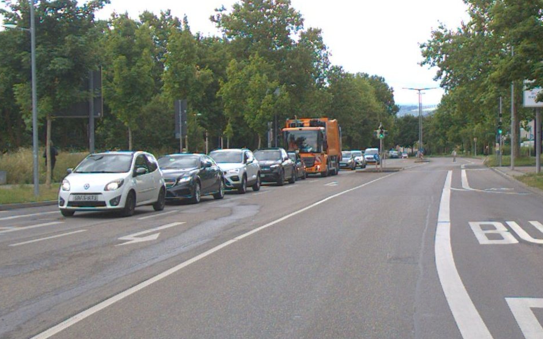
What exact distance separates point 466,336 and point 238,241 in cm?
748

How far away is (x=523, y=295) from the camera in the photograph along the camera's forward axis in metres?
9.35

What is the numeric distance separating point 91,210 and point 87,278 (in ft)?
34.7

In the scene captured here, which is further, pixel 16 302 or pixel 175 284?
pixel 175 284

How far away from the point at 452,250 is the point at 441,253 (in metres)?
0.46

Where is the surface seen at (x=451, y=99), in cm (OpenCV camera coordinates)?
(1449, -537, 7407)

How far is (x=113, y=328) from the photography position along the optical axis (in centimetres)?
781

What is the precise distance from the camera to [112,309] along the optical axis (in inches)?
343

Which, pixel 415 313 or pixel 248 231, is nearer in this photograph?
pixel 415 313

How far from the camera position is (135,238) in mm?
15286

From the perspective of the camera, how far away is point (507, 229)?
16004 mm

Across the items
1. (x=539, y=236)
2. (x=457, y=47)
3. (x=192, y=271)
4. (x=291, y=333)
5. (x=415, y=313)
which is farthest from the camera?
(x=457, y=47)

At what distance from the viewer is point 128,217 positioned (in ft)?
66.0

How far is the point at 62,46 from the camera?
31180 mm

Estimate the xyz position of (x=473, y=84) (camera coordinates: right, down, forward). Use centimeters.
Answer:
(1533, -620, 6990)

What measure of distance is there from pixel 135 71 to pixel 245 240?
24.6 metres

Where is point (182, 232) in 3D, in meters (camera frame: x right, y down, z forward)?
(-1.54, 1.04, 16.40)

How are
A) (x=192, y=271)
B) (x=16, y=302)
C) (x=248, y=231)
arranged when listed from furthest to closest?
(x=248, y=231), (x=192, y=271), (x=16, y=302)

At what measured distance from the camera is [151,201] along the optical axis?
916 inches

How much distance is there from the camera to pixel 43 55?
1177 inches

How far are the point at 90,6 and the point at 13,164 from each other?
11.6m

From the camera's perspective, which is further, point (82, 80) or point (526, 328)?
point (82, 80)

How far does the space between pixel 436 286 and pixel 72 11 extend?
2373 cm
